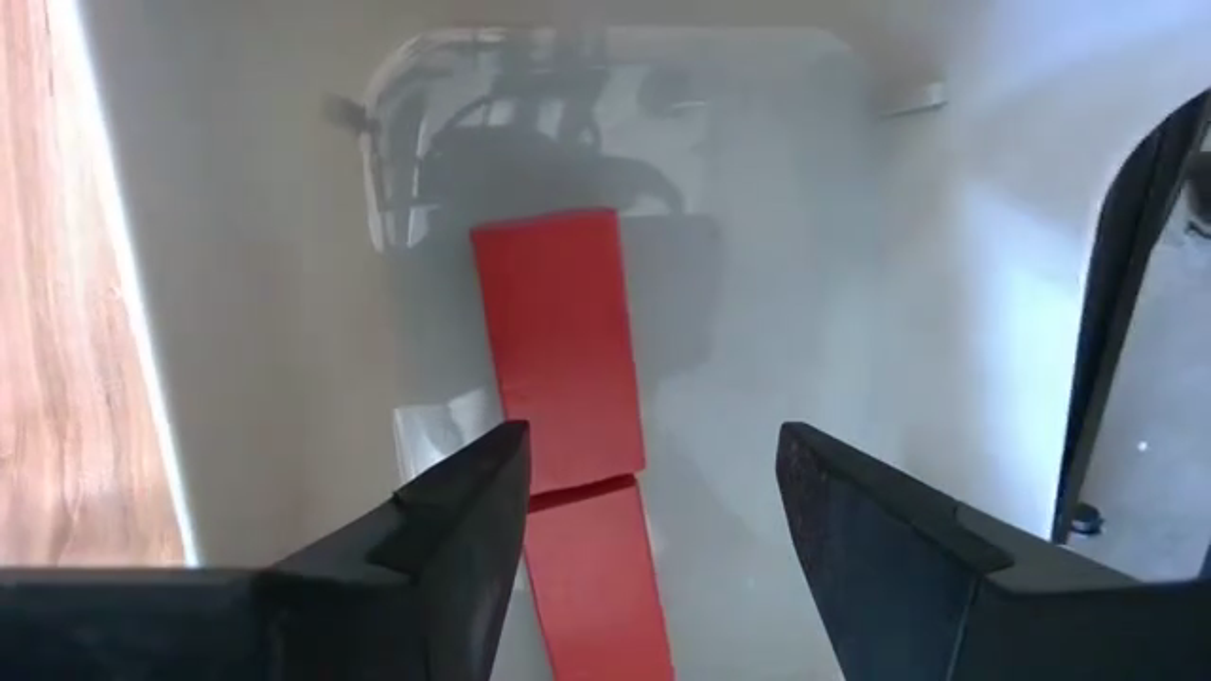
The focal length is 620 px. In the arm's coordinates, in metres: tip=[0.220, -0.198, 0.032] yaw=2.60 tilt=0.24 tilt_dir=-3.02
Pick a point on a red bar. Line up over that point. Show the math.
Red bar: at (559, 341)
Spot straight below the gripper: (628, 403)
Gap right in the picture ≈ -0.015 m
Gap up in the picture ≈ 0.015 m
Picture right, in the arm's axes = (cos(yaw), sin(yaw)) = (cos(2.60), sin(2.60)) = (-0.857, 0.516)
Picture up, in the arm's axes = (-sin(yaw), cos(yaw)) = (-0.516, -0.857)
Move = gap right · picture right + gap up · picture up = -0.015 · (-0.857, 0.516) + 0.015 · (-0.516, -0.857) = (0.005, -0.021) m
Goal = tip + move = (0.220, -0.198) + (0.005, -0.021) = (0.225, -0.219) m
Length of the move = √(0.005² + (-0.021)²) = 0.022 m
Lined up to begin with (within 0.02 m)? 0.022 ≥ 0.02, so no
